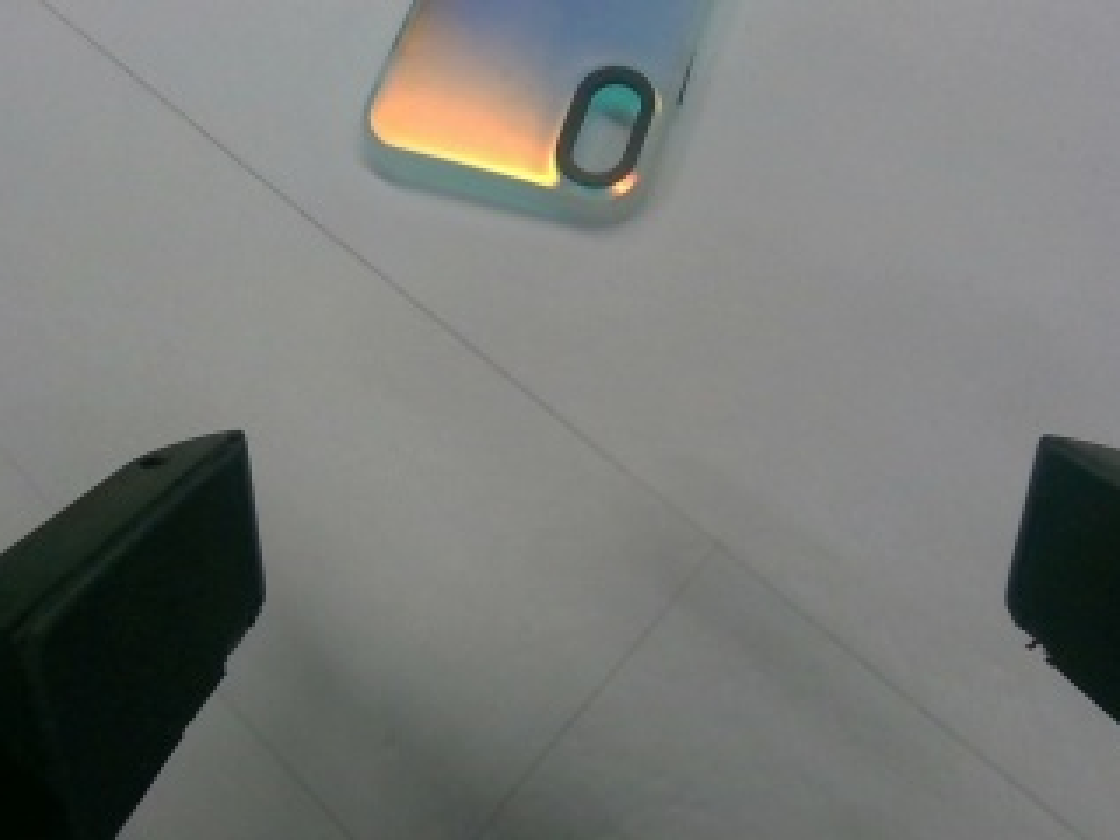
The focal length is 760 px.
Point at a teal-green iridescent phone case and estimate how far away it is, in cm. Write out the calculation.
Location: (530, 89)
Edge pixels: (369, 110), (673, 110)
Apparent size = 673 − 369 = 304 px
Physical size ≈ 7.8 cm
Depth = focal length × physical size ÷ apparent size = 760 × 7.8 ÷ 304 = 19.5 cm
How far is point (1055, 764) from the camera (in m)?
0.144
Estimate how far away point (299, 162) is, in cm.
20.1
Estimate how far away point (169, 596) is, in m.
0.072
